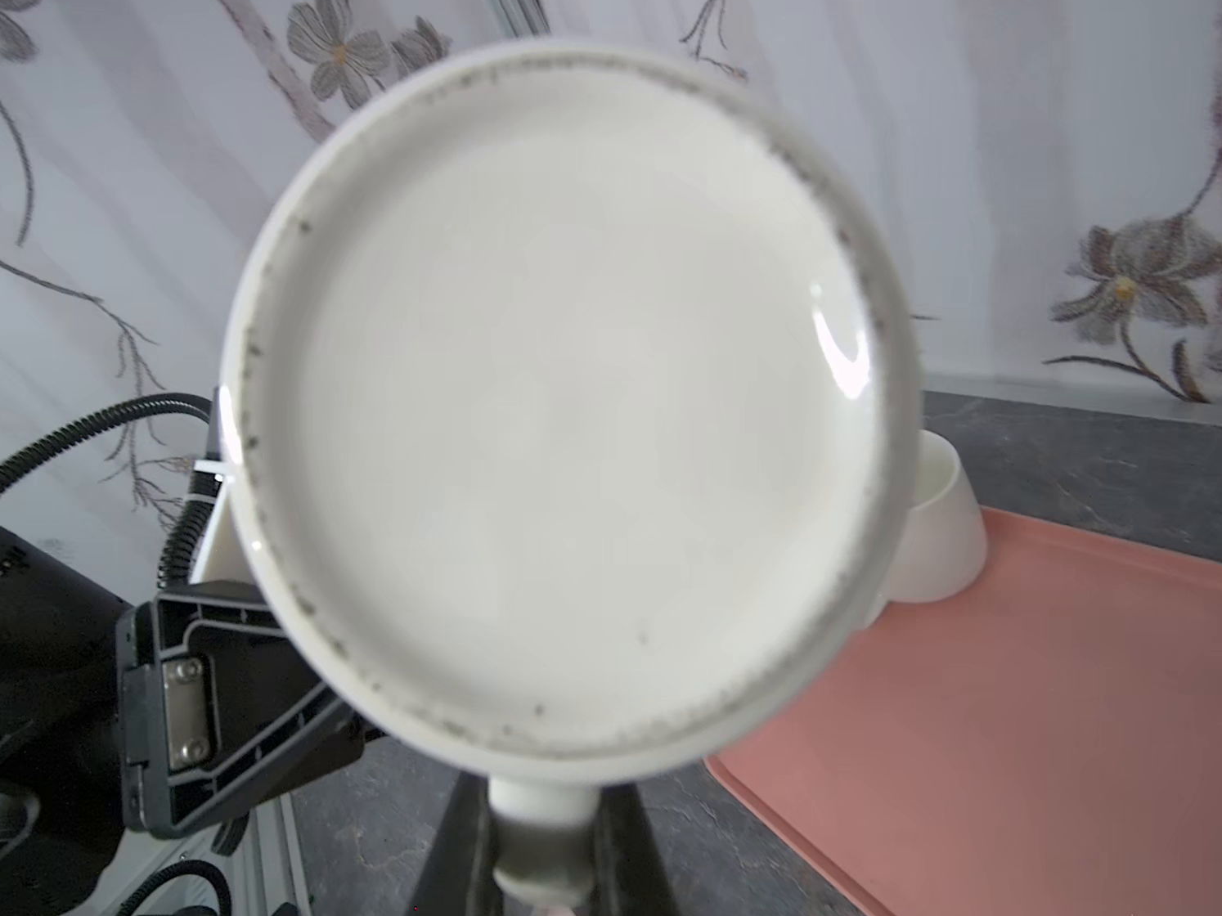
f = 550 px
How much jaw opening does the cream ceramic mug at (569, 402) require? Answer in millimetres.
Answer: 76mm or so.
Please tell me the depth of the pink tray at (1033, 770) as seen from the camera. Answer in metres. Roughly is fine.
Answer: The depth is 0.30m.
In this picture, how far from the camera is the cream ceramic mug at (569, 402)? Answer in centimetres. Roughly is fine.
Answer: It's about 6cm away.
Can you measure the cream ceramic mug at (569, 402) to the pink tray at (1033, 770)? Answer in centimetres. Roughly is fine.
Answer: The distance is about 39cm.
